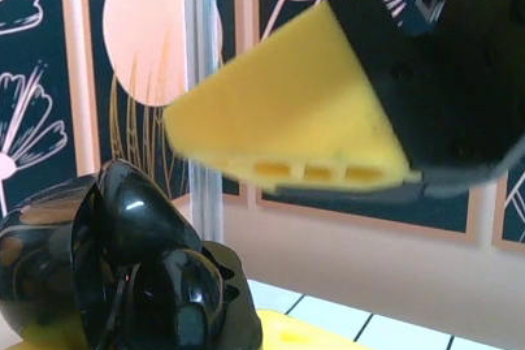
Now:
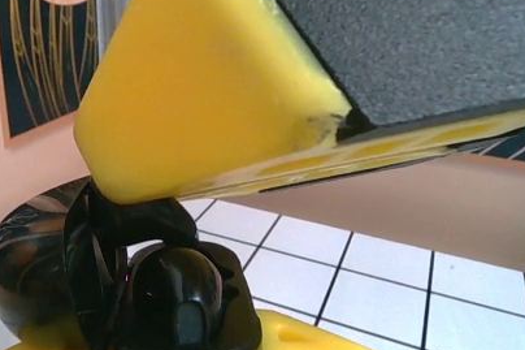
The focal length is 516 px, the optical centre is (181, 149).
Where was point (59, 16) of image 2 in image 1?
[152, 116]
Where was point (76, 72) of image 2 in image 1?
[166, 167]
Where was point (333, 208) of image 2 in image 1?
[430, 308]
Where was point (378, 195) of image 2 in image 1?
[480, 296]
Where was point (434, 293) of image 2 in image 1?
out of view
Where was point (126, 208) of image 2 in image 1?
moved
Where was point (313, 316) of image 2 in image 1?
out of view
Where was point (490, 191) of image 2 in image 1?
out of view
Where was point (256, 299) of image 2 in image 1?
out of view
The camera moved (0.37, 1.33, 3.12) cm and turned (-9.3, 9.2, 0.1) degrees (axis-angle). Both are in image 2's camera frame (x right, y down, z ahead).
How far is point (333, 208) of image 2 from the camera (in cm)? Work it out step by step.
In image 1: (430, 308)
Lens distortion: small
Corrected for the turn = (430, 308) rotated by (9.3, -9.2, -0.1) degrees = (328, 213)
Parallax in x = 328 - 333 = -5 px, too small to triangulate
Depth by eye: about 76.8 cm
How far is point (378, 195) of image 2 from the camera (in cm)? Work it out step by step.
In image 1: (480, 296)
Lens distortion: small
Corrected for the turn = (480, 296) rotated by (9.3, -9.2, -0.1) degrees = (371, 201)
Parallax in x = 371 - 378 = -7 px, too small to triangulate
Depth by eye: about 73.2 cm
